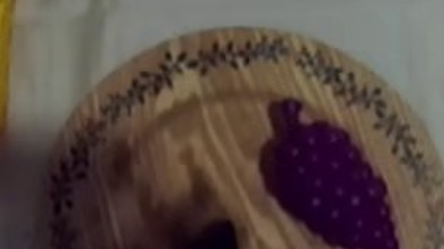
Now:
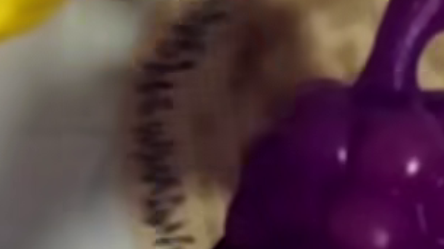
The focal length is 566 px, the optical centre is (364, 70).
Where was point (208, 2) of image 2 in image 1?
[89, 131]
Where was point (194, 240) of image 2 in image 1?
out of view
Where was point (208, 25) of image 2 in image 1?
[90, 147]
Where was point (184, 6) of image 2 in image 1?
[74, 135]
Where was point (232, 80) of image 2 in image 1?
[112, 184]
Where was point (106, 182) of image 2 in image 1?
out of view
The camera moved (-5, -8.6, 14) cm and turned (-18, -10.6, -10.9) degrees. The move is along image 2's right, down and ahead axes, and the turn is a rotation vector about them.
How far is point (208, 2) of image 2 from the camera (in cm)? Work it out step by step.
Same point in image 1: (89, 131)
Lens distortion: too large to triangulate
Estimated depth ≈ 31.8 cm
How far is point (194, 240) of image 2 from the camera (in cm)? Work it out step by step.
Same point in image 1: out of view, so can't triangulate
Estimated depth ≈ 32.8 cm
